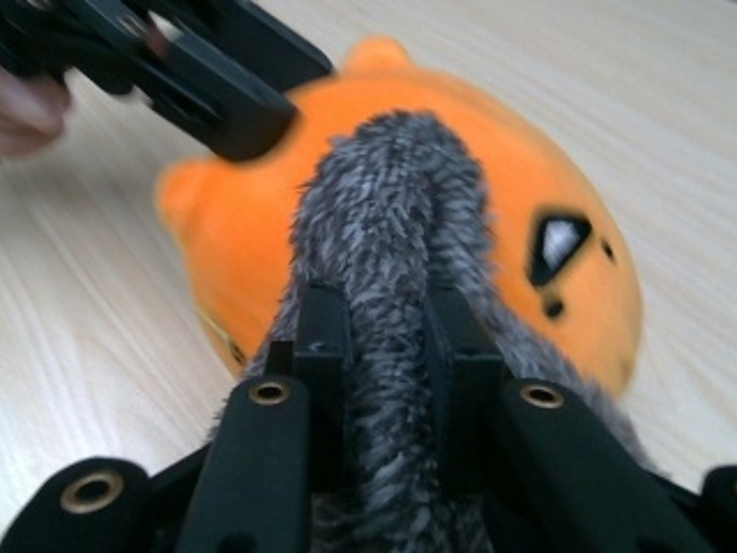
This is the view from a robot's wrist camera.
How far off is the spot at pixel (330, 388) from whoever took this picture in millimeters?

72 millimetres

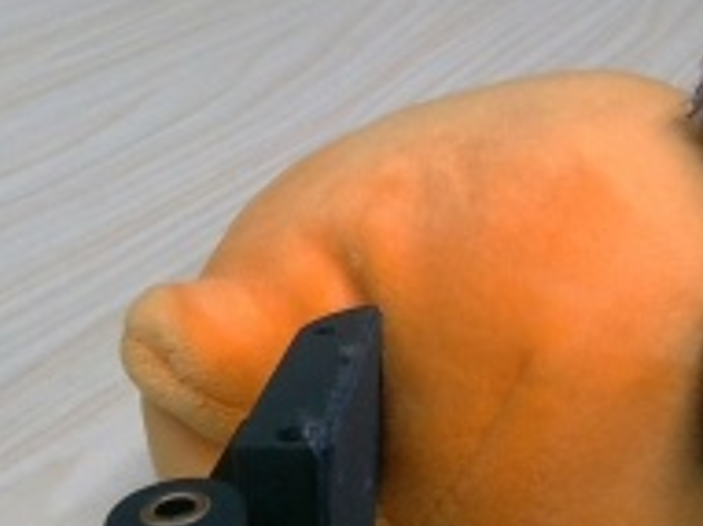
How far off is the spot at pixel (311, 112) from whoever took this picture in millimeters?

317 millimetres

